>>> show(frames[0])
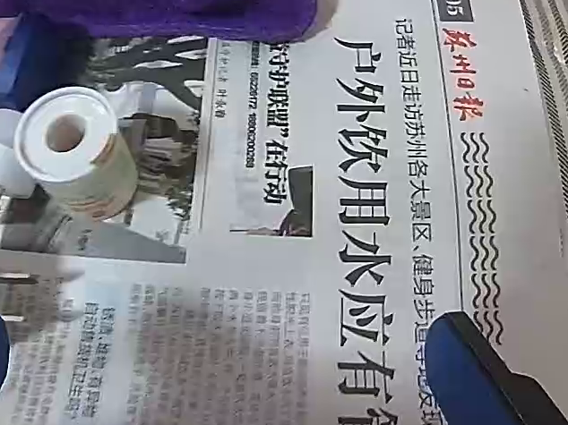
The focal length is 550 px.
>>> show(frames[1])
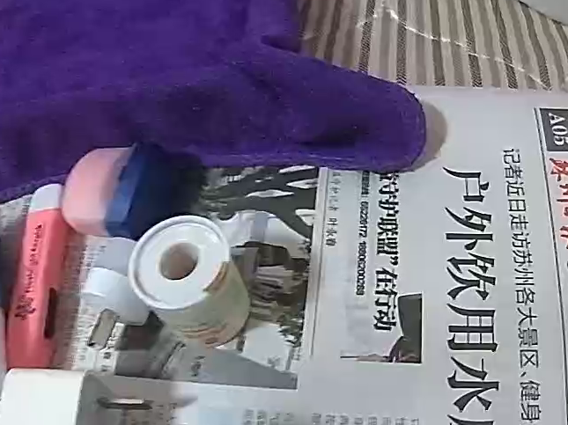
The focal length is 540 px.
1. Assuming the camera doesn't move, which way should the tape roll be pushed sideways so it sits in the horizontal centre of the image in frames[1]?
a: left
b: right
b: right
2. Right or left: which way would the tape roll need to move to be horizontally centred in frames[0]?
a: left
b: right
b: right
